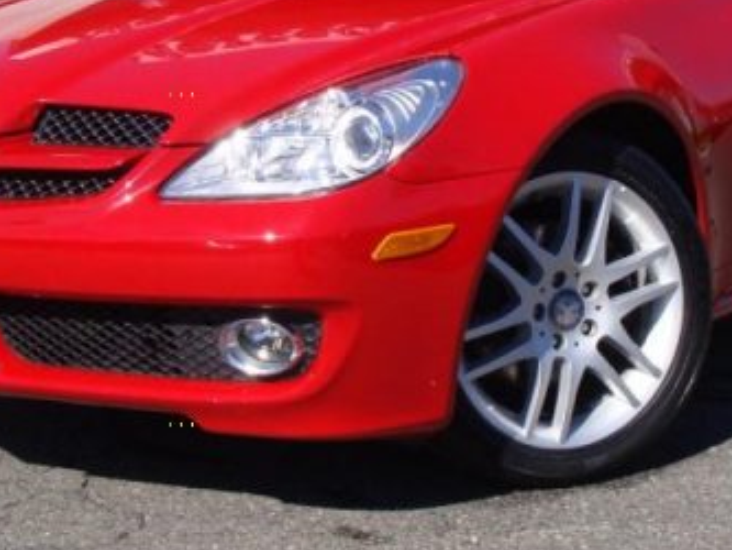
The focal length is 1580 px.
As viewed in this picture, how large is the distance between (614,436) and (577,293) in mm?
322

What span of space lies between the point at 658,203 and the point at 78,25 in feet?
4.44

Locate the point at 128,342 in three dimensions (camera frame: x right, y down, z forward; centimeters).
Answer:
(-45, 13, 306)

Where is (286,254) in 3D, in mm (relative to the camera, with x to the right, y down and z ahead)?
(-142, -38, 2855)

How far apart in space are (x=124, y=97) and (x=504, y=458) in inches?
41.3

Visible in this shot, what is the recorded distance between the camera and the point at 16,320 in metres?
3.12

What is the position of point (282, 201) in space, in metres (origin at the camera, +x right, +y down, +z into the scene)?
(-0.15, -0.13, 2.88)

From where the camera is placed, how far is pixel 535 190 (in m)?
3.19

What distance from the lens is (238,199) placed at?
9.52 ft

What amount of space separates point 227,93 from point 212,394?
1.88ft

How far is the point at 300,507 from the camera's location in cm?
332

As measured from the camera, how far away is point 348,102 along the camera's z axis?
9.79 ft

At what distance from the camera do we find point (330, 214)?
287 centimetres

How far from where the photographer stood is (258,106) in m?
2.99

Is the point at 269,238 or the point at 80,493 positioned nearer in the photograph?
the point at 269,238

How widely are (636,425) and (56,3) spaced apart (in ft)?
5.77

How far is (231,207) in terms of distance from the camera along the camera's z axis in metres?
2.90

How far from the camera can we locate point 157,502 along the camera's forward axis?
3348 mm

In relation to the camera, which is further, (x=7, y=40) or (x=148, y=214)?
(x=7, y=40)

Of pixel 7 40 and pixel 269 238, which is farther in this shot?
pixel 7 40

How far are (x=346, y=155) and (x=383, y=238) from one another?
0.56 feet
